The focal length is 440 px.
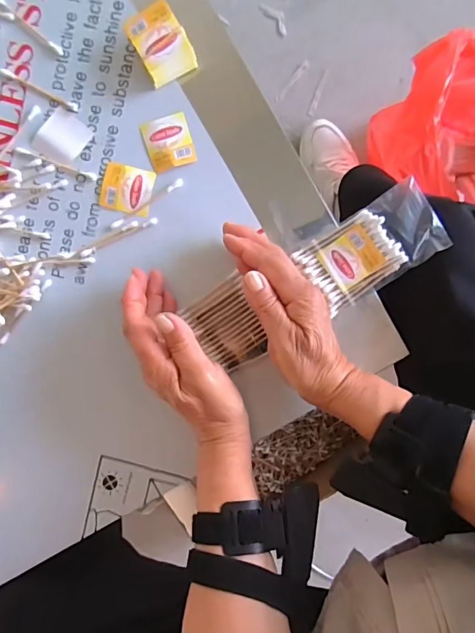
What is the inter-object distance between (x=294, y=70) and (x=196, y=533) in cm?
81.4

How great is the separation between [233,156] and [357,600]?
36.6cm

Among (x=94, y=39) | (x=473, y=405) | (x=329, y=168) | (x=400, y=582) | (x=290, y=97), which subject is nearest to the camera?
(x=400, y=582)

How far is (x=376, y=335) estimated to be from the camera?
15.21 inches

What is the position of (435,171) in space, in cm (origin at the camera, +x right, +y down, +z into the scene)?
(25.7, -18.7, 58.1)

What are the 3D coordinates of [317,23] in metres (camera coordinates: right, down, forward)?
(0.146, -0.530, 0.833)

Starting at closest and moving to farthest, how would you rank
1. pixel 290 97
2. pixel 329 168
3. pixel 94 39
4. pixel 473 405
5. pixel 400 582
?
pixel 400 582, pixel 473 405, pixel 94 39, pixel 329 168, pixel 290 97

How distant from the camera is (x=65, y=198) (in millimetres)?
397

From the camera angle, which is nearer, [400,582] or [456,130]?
[400,582]

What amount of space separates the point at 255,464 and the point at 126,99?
2.039 ft

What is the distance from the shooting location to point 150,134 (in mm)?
391

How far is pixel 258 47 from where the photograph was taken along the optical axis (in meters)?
0.839

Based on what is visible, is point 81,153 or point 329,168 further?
point 329,168

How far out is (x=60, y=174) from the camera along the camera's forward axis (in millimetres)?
397

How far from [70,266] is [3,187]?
90mm

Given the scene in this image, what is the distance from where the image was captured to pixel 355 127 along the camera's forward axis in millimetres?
832

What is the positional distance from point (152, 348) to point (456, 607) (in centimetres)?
26.5

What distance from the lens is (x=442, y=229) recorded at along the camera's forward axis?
1.181ft

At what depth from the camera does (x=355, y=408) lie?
310mm

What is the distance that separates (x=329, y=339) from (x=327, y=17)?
0.761 m

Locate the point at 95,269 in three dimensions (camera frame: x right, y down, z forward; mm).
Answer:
(-127, -41, 398)

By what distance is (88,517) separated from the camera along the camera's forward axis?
396 mm

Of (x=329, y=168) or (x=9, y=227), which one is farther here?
(x=329, y=168)
